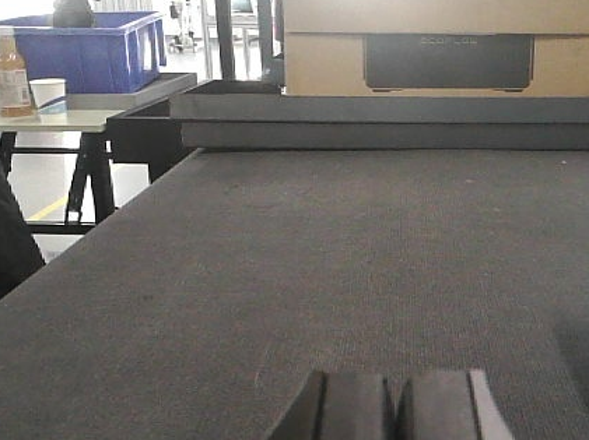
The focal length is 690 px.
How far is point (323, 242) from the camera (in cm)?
66.9
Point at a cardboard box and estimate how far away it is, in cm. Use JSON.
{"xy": [449, 20], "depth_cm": 97.5}
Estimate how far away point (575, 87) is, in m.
1.000
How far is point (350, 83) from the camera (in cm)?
100.5
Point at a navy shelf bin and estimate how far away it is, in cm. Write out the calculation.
Pixel: (69, 55)
Endpoints: (79, 28), (82, 94)
Span in the image = sqrt((82 - 79)**2 + (94 - 28)**2) = 66 px
True span ~ 14.3 cm
Distance = focal length * true span / span in the image = 690 * 14.3 / 66 = 149.5 cm
